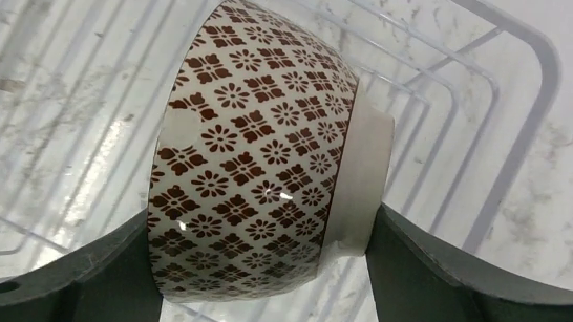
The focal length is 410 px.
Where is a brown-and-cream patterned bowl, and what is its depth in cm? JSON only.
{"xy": [269, 174], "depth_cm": 10.8}
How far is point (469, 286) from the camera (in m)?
0.07
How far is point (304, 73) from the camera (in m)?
0.12
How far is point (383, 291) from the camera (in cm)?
12.3
